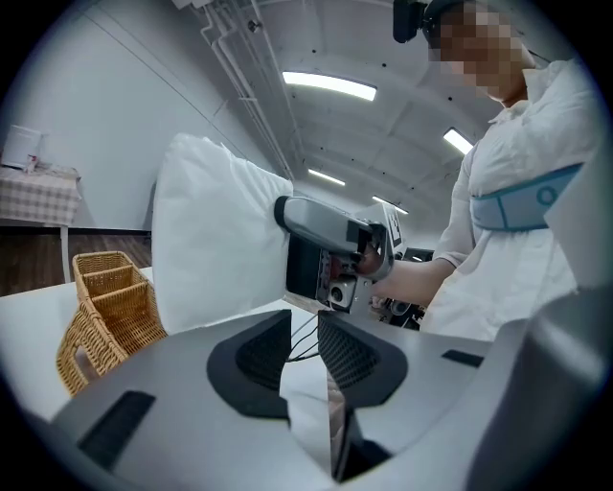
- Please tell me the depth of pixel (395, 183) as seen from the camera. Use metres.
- ~4.183 metres
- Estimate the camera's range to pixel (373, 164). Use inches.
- ~150.8 inches
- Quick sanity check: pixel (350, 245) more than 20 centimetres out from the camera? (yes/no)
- No
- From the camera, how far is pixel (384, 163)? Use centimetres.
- ~355.4 centimetres
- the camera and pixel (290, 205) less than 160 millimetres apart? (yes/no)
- Yes
